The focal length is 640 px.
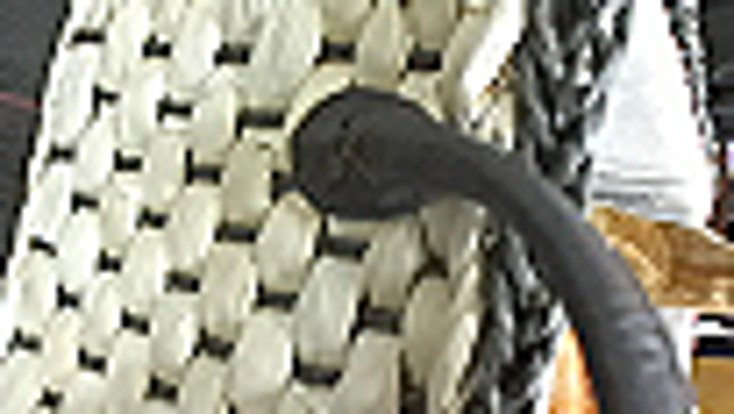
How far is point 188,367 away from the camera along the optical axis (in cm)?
16.5

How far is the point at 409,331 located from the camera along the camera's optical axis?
136 millimetres

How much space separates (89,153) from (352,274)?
9.8 cm

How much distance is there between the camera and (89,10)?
0.199 meters

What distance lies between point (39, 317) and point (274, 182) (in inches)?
3.72

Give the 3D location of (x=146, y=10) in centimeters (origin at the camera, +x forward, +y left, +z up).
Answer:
(18.6, 6.5, 5.8)

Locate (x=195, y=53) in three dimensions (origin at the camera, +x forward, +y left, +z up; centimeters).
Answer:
(17.5, 4.7, 4.2)

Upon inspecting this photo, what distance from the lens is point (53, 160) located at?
0.647 feet

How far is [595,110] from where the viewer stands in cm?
13.0

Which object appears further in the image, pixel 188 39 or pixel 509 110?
pixel 188 39

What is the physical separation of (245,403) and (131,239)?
2.34 inches

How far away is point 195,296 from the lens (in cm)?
16.6

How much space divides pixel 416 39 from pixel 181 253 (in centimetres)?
8.3

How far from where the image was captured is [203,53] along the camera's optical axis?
0.174 meters

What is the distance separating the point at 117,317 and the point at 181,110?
0.062m

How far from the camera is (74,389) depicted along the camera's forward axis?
182mm

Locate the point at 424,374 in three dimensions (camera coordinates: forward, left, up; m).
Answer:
(0.133, -0.012, -0.035)

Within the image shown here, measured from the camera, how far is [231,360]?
159mm

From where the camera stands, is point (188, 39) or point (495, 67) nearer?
point (495, 67)

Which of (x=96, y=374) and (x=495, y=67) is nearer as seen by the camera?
(x=495, y=67)

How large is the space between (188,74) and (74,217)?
0.190 ft
